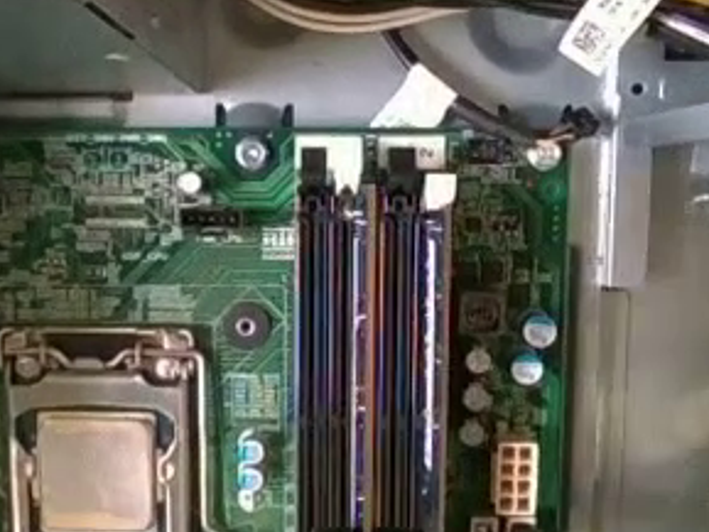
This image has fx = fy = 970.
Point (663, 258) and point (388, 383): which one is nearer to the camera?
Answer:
point (388, 383)
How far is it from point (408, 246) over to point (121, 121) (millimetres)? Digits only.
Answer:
80
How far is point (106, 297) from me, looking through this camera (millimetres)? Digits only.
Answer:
242
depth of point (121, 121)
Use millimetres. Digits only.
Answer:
243
